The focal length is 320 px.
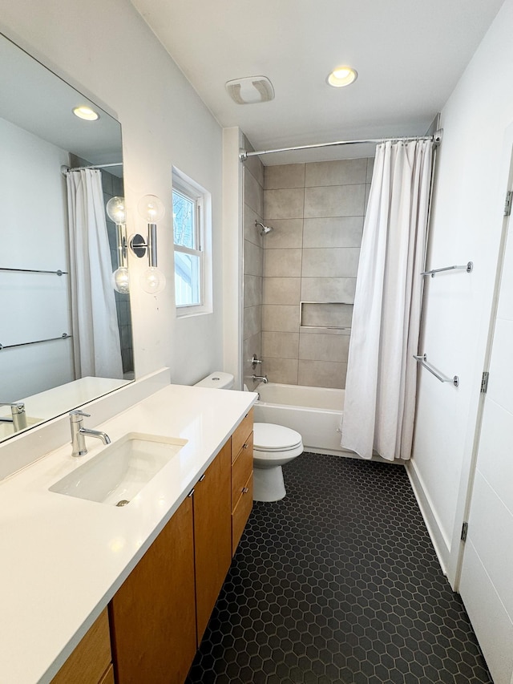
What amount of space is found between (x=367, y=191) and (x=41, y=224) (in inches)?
112

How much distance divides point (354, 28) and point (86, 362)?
192 centimetres

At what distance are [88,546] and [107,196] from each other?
1252 mm

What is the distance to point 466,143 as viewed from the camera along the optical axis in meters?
1.68

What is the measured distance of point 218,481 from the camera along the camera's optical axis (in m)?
1.28

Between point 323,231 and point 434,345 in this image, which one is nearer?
point 434,345

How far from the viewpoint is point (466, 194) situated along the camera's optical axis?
165cm

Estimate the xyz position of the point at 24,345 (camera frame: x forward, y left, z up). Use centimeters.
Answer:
(105, 75, -1)

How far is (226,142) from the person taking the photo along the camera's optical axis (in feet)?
8.07

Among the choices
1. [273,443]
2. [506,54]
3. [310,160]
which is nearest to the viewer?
[506,54]

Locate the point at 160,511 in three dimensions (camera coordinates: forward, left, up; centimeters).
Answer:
(84, 25, -44)

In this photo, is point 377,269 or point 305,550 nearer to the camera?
point 305,550

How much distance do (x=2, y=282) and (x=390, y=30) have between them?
195 centimetres

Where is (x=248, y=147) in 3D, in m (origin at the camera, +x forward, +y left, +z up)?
(2.70, 0.06, 1.62)

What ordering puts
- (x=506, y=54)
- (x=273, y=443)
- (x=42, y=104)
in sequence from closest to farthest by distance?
(x=42, y=104), (x=506, y=54), (x=273, y=443)

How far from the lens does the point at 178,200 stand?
2105mm

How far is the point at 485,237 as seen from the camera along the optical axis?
140cm

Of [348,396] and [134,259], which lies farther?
[348,396]

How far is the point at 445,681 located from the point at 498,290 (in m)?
1.46

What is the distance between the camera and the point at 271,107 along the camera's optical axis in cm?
217

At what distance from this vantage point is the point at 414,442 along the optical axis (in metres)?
2.43

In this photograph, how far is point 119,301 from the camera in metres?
1.45

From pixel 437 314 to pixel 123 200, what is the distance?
1872mm
